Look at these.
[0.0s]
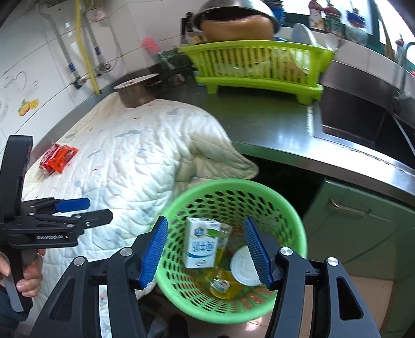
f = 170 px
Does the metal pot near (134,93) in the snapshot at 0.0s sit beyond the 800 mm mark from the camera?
no
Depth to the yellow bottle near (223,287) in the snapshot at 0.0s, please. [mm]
301 mm
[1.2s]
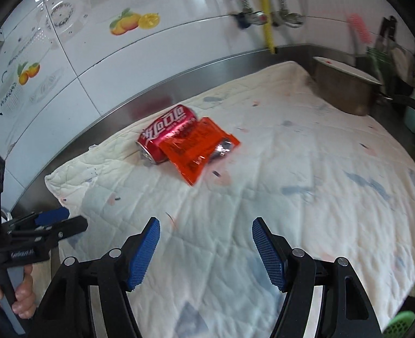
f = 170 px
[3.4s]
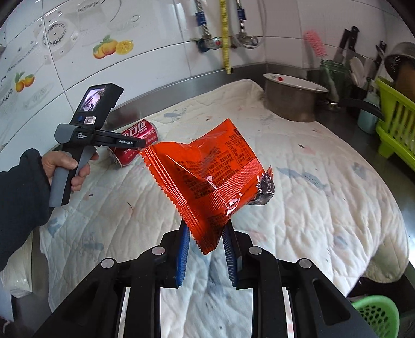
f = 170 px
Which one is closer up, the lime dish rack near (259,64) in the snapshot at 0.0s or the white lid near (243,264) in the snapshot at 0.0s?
the white lid
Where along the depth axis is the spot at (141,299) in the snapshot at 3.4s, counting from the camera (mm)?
45 mm
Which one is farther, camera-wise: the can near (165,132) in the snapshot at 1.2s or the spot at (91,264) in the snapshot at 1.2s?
the can near (165,132) in the snapshot at 1.2s
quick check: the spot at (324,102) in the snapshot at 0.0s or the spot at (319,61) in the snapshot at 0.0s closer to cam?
the spot at (319,61) in the snapshot at 0.0s
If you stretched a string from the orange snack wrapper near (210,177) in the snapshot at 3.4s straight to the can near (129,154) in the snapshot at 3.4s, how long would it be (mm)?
270 mm
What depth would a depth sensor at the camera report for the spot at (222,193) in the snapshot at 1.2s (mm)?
224 mm
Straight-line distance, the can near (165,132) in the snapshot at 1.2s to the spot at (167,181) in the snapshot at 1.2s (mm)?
81 mm
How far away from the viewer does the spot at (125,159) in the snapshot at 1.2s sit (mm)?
329 mm
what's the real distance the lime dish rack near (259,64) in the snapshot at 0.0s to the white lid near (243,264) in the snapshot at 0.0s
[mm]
503 mm
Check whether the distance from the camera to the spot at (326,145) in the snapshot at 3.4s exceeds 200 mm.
yes
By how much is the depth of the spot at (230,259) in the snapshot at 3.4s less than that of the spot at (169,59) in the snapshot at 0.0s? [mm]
525 mm
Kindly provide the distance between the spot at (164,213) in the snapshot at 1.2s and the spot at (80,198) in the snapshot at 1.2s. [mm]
232 mm
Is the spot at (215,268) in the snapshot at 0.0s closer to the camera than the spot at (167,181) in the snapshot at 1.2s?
no
